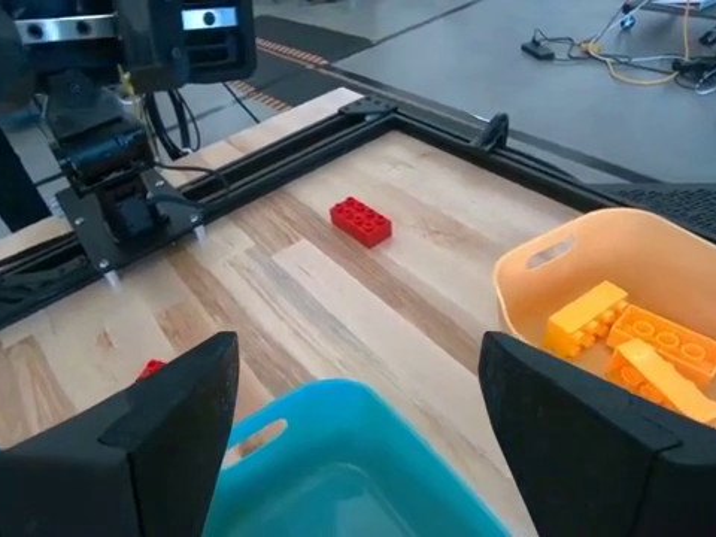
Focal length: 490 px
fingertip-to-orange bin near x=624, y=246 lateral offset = Right: 226 millimetres.
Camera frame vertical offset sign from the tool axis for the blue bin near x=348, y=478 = Down.
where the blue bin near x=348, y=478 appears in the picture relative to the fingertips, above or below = Below.
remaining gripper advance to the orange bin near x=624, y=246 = 257 millimetres.
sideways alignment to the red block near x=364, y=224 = Right: 37 millimetres.
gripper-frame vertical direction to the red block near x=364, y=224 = Down.
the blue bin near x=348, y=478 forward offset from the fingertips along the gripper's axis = 153 millimetres.
